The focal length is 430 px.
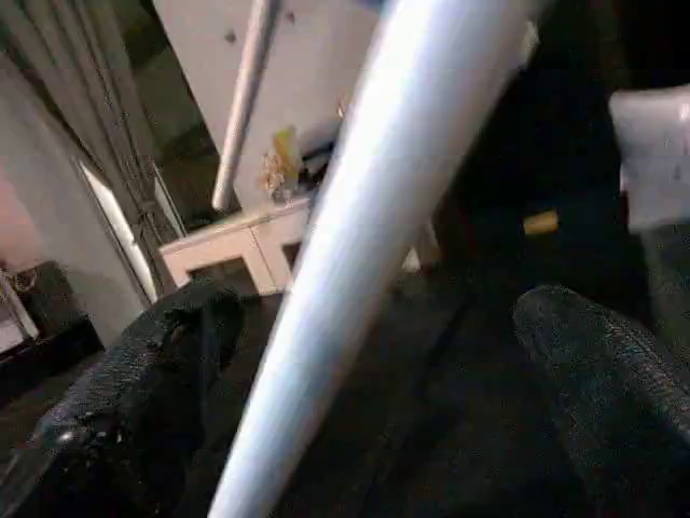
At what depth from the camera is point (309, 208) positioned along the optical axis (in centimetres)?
74.3

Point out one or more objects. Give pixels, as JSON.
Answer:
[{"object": "leg", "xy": [356, 239]}]
